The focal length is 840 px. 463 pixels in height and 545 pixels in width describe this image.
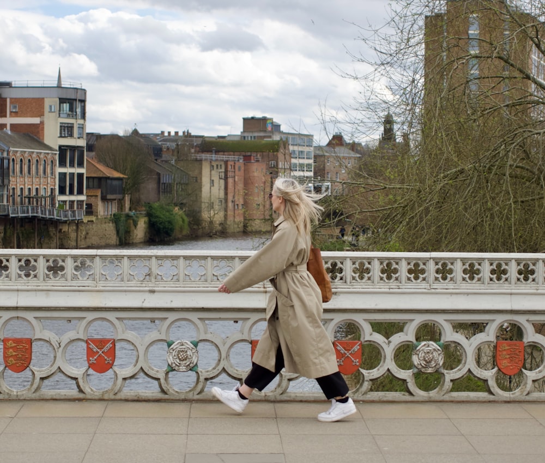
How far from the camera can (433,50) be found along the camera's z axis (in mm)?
10055

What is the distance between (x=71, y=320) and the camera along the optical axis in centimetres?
570

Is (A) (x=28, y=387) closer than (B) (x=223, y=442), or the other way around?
(B) (x=223, y=442)

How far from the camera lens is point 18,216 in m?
65.3

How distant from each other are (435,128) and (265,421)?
5.43 meters

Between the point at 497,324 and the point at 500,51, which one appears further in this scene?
the point at 500,51

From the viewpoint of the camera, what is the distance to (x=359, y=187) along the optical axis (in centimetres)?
1215

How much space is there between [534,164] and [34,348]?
1315 cm

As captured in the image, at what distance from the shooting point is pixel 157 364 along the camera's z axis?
702 inches

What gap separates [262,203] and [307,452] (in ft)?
32.7

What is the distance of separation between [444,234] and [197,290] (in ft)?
15.8

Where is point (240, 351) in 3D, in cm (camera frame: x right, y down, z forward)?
(-75, 282, 1981)

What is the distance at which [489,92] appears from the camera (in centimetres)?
954

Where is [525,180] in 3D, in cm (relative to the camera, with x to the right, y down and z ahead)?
(287, -58, 956)

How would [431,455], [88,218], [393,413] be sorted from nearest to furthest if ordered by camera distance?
[431,455]
[393,413]
[88,218]

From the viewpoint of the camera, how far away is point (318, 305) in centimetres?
524

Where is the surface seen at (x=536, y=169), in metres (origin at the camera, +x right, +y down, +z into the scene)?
(2.93, -0.68, 9.34)

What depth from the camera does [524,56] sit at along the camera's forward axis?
9.74 metres

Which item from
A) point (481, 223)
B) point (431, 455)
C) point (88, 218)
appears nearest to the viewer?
point (431, 455)

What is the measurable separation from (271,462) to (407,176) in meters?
6.99

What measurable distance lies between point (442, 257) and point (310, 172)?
296 inches

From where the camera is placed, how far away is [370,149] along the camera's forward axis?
12312mm

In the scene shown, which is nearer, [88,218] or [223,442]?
[223,442]
